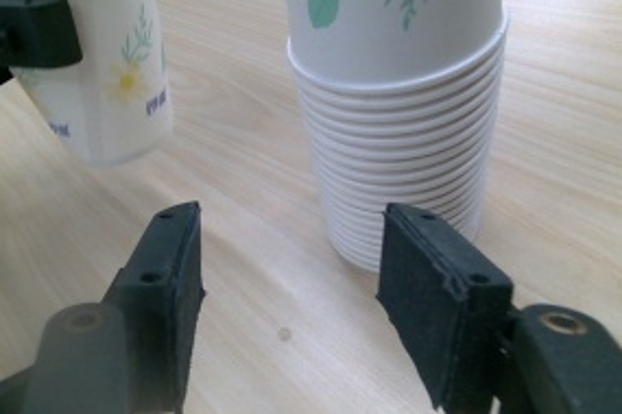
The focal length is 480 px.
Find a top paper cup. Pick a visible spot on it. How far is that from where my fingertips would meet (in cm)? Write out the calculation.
Where the fingertips would meet: at (287, 238), depth ≈ 11.2 cm
Top paper cup: at (393, 9), depth ≈ 12.6 cm
Ahead = object depth - fingertip depth = 12.6 - 11.2 = 1.4 cm
Right of the fingertips ≈ 3.0 cm
Down from the fingertips ≈ -6.0 cm
Distance = sqrt(ahead^2 + right^2 + down^2) = sqrt(1.4^2 + 3.0^2 + (-6.0)^2) = 6.9 cm
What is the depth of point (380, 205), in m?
0.180
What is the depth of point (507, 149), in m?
0.242
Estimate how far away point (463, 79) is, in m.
0.142
